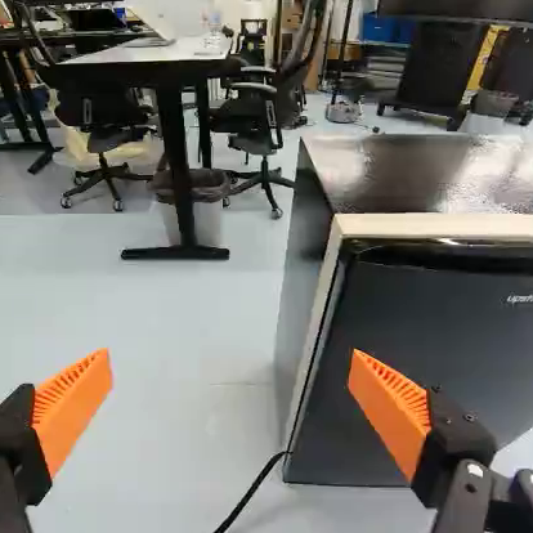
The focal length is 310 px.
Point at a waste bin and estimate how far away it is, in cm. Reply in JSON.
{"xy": [491, 107], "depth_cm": 336.4}
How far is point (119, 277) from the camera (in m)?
1.527
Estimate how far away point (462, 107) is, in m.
3.385
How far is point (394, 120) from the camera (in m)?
3.602
